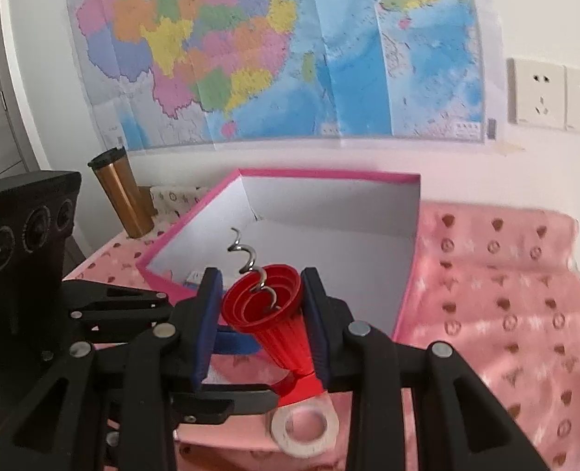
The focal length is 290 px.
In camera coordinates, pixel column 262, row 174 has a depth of 44 cm.
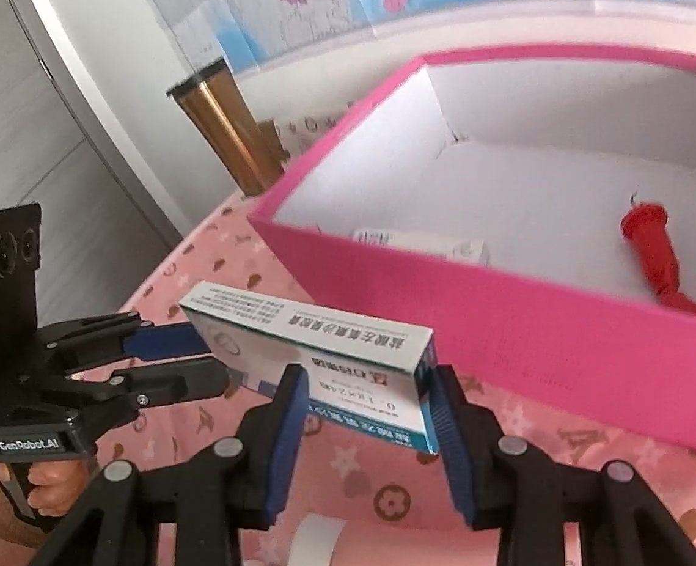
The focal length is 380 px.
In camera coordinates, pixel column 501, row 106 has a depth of 30 cm.
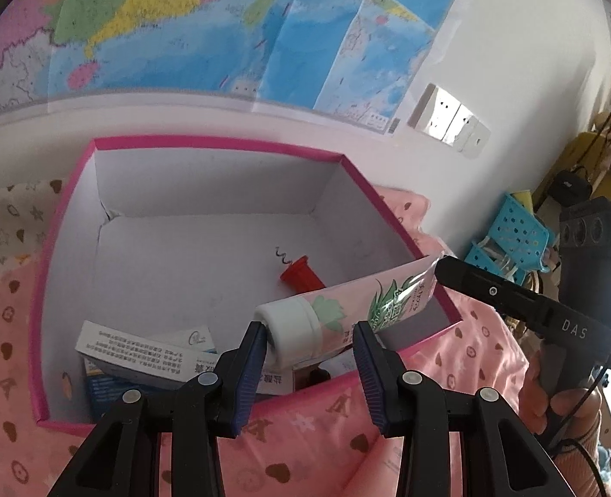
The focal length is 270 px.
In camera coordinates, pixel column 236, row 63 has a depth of 22 cm.
